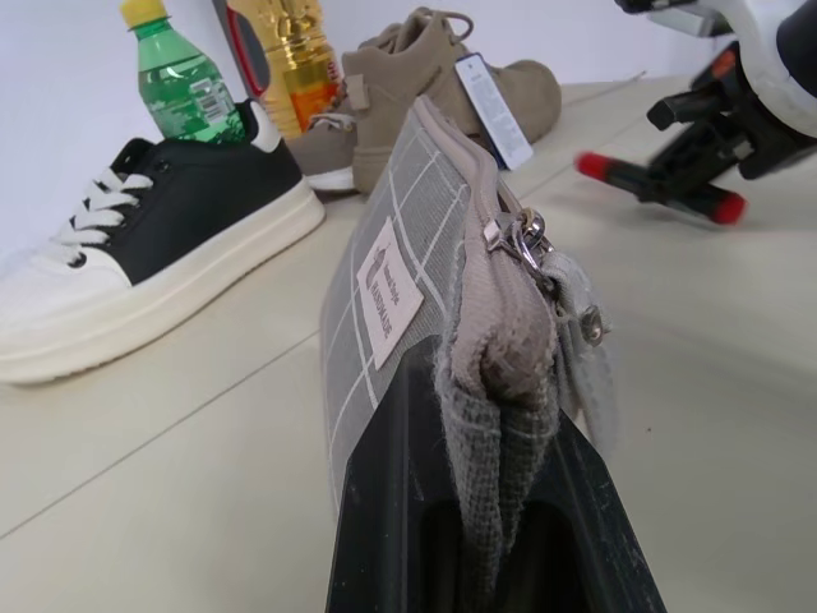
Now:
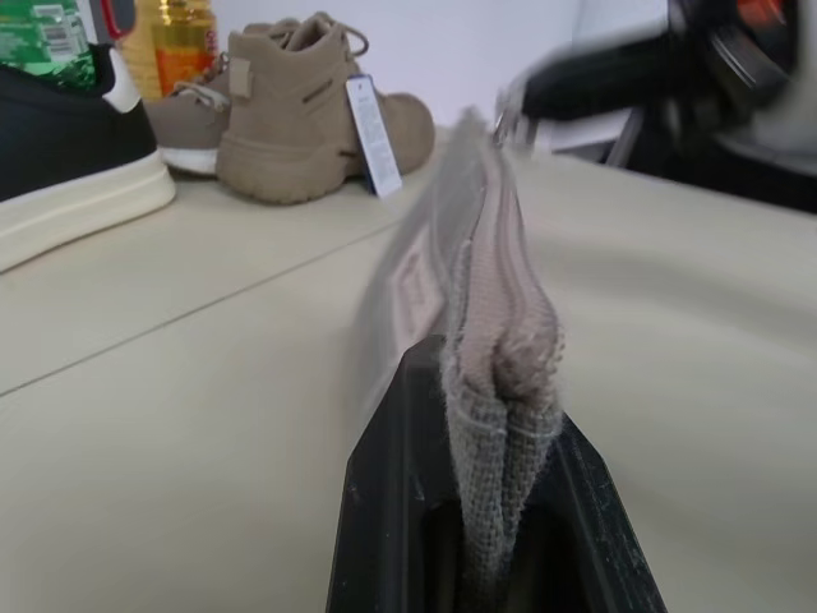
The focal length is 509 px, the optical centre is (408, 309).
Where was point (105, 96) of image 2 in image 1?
[253, 142]
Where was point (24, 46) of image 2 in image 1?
[189, 120]
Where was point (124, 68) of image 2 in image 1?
[264, 114]
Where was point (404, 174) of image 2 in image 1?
[533, 141]
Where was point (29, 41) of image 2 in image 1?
[192, 114]
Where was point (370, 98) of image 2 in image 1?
[483, 75]
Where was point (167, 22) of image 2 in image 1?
[294, 66]
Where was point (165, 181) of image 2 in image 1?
[314, 205]
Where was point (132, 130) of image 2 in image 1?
[278, 166]
